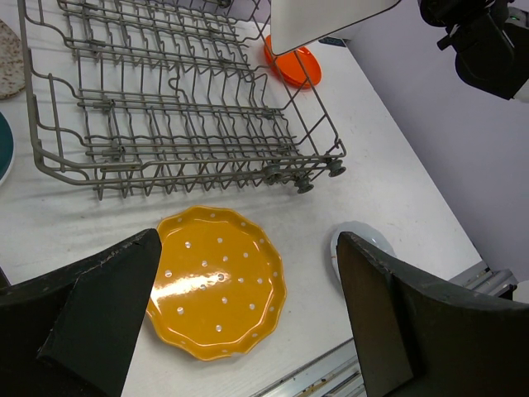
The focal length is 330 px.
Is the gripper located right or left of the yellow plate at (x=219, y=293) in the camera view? Right
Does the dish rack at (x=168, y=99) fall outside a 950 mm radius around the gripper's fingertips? No
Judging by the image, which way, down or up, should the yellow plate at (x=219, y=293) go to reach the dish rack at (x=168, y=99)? Up
